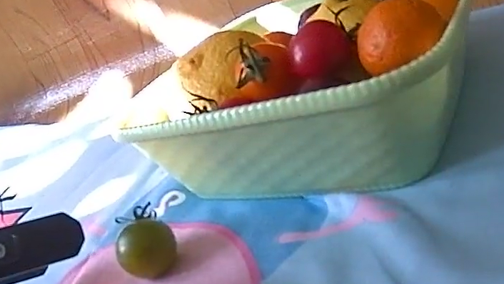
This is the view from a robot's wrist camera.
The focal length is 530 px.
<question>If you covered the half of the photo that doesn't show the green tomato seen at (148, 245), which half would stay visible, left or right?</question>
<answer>Left.</answer>
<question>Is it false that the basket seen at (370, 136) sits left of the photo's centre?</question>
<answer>Yes.</answer>
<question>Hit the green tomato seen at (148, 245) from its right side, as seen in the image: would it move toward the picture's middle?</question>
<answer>No.</answer>
